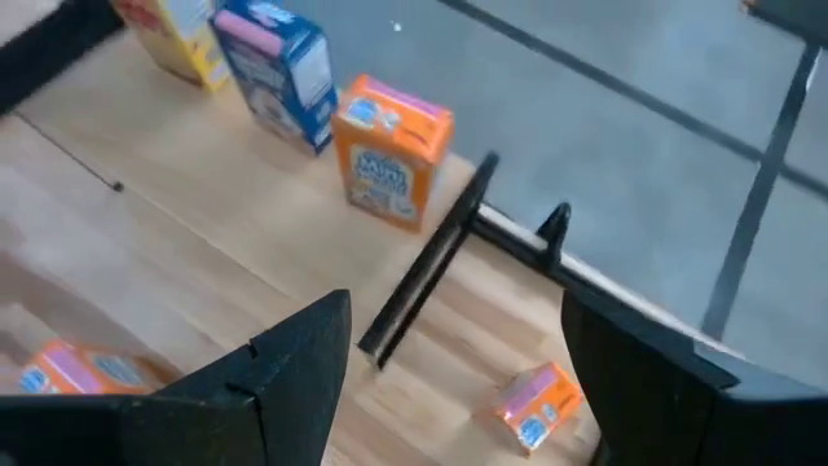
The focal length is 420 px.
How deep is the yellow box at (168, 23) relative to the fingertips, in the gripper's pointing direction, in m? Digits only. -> 0.277
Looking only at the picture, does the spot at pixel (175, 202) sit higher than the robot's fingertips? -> yes
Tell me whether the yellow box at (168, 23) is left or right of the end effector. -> left
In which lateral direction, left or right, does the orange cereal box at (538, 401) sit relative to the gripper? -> right
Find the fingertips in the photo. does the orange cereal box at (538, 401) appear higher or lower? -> lower
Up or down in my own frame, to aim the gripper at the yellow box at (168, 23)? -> up
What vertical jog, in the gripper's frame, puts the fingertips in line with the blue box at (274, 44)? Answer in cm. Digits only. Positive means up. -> 7.6
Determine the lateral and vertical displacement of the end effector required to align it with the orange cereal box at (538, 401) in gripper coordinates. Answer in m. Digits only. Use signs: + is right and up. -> [0.086, -0.197]
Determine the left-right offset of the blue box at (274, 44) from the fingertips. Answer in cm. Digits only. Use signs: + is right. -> -11.0
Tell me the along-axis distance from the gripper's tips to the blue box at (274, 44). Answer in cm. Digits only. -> 21.2
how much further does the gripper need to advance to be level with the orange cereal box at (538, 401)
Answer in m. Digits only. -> 0.180
